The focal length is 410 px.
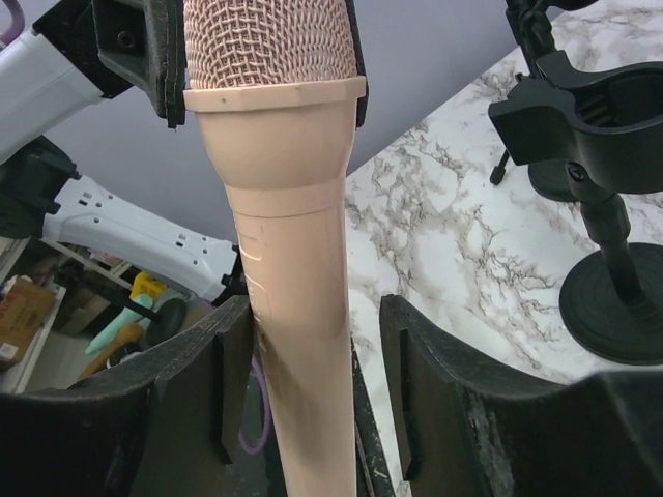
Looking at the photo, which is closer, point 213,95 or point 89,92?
point 213,95

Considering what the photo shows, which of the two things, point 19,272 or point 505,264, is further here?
point 19,272

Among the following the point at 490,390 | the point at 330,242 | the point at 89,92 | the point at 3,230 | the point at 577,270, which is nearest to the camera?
the point at 490,390

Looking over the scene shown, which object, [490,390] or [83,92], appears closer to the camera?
[490,390]

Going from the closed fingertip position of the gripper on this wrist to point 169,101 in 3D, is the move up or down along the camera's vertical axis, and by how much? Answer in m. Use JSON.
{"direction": "up", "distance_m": 0.059}

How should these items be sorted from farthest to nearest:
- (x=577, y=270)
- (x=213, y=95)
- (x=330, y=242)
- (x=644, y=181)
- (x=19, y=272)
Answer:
(x=19, y=272), (x=577, y=270), (x=644, y=181), (x=330, y=242), (x=213, y=95)

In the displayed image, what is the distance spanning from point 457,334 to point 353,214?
0.942ft

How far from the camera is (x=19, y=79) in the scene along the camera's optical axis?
0.930ft

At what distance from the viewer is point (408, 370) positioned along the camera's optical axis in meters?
0.089

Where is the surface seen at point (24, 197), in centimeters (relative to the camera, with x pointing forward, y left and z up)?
(38.5, 29.7, 5.1)

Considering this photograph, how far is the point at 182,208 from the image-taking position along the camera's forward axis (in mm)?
769

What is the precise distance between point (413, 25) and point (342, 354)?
64.0 centimetres

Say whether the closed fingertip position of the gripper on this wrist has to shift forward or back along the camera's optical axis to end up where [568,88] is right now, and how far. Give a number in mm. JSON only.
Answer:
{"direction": "forward", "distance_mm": 50}

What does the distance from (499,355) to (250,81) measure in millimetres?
373

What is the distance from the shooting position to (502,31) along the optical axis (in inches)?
25.96

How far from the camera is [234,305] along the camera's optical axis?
0.127m

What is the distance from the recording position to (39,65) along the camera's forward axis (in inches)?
10.65

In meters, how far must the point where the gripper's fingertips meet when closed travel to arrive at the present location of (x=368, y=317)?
0.377

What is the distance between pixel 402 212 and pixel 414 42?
28.7 centimetres

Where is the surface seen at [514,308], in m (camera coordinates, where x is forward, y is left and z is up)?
(0.407, -0.181, -0.057)

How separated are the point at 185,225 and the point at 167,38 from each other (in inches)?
28.71

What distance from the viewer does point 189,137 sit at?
687mm

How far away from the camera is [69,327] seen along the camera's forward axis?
2.172 meters

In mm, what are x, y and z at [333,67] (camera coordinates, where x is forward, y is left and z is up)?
(98, 0, 44)

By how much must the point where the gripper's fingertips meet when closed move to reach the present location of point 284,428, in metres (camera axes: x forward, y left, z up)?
(0.001, 0.012, -0.046)

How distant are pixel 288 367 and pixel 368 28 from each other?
0.624 m

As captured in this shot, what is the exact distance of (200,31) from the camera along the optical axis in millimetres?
94
